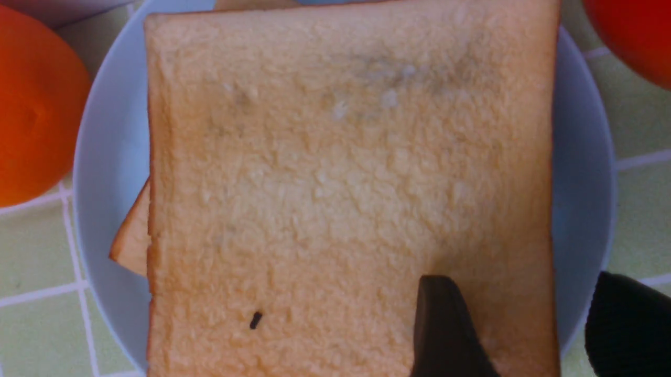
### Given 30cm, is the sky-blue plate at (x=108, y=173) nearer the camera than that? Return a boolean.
True

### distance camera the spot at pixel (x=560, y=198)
Relative to the camera, the spot at pixel (x=560, y=198) sits at a depth of 16.0cm.

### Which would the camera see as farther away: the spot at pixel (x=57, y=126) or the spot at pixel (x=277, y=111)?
Given the spot at pixel (x=57, y=126) and the spot at pixel (x=277, y=111), the farther one from the lens is the spot at pixel (x=57, y=126).

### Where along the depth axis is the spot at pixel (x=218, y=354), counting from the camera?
Along the camera's viewing axis, the spot at pixel (x=218, y=354) is 13.1cm out.

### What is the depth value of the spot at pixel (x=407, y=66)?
From the viewpoint of this photo, the spot at pixel (x=407, y=66) is 12.5cm away.

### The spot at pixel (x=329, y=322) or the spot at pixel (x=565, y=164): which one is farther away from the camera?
Of the spot at pixel (x=329, y=322) and the spot at pixel (x=565, y=164), the one sitting further away is the spot at pixel (x=565, y=164).

